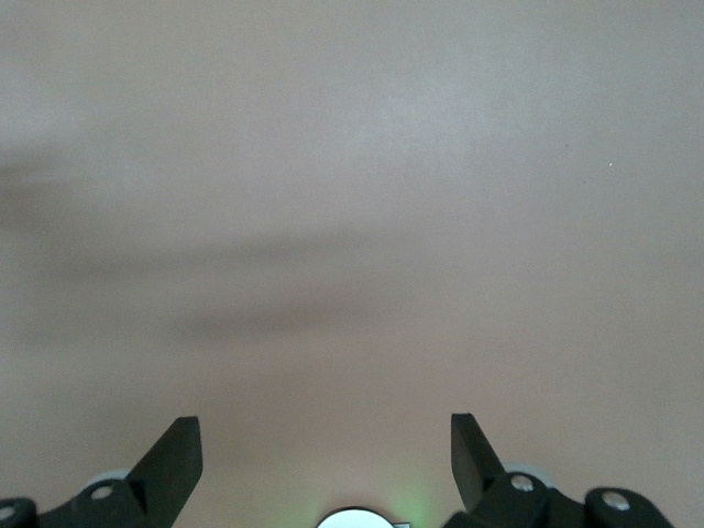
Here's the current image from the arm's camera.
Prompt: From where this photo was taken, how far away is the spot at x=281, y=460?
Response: 69.6 cm.

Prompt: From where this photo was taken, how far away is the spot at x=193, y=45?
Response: 55.7 cm.

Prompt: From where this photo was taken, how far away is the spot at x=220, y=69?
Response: 56.2 cm.

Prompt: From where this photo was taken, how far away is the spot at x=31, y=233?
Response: 62.1 cm.

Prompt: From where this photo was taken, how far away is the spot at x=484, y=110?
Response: 56.4 cm.

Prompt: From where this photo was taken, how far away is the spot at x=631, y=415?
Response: 65.8 cm.

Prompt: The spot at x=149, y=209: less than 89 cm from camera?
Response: Yep.

